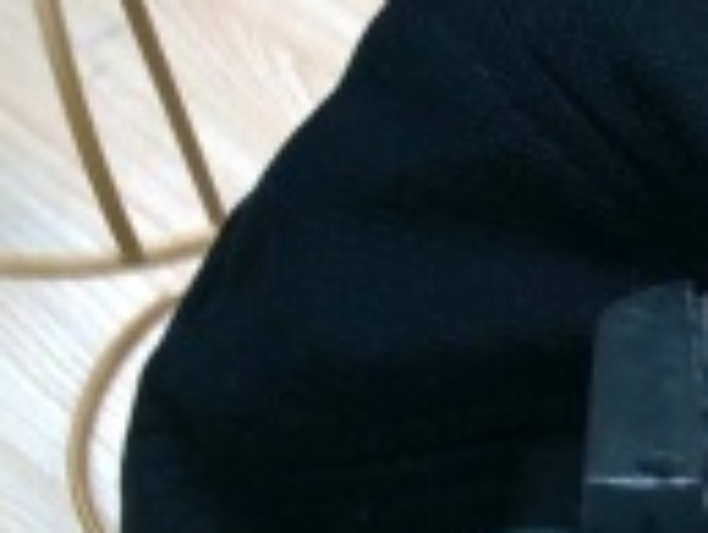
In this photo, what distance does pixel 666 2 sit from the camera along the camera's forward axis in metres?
0.118

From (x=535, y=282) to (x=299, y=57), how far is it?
469mm

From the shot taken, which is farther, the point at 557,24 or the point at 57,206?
the point at 57,206

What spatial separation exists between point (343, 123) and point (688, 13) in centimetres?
4.4

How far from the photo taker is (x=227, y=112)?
0.562 meters

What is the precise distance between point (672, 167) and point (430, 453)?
4.0 centimetres

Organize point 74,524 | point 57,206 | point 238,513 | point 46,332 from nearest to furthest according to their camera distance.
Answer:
point 238,513 < point 74,524 < point 46,332 < point 57,206

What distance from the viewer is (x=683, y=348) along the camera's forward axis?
0.092 meters

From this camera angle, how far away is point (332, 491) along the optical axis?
0.442ft

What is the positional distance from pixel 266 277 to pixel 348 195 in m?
0.015

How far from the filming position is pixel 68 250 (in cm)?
52.3

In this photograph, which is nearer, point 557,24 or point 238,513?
point 557,24

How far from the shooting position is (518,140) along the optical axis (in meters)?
0.119

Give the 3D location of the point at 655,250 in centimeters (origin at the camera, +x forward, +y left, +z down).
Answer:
(11.4, -2.9, -0.2)

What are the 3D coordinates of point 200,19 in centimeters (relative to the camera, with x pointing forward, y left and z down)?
(60.7, 6.8, -11.7)

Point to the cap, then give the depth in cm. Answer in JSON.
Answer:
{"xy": [606, 200], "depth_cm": 11.5}

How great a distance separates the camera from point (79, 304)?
1.648ft

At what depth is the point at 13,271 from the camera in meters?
0.521
